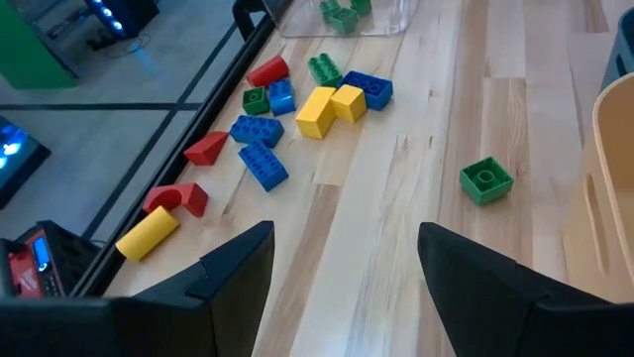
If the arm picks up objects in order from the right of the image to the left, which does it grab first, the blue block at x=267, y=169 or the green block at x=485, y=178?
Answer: The green block.
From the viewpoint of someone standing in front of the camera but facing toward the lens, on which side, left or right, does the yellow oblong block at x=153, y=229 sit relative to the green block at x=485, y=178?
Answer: Right.
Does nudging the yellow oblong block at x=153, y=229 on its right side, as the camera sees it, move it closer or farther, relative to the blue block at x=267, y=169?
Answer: Farther.
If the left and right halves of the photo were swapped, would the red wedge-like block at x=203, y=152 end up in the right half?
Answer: Yes.
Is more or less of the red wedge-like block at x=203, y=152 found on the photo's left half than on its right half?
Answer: More.
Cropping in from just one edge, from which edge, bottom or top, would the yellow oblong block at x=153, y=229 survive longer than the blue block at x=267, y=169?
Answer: Top.
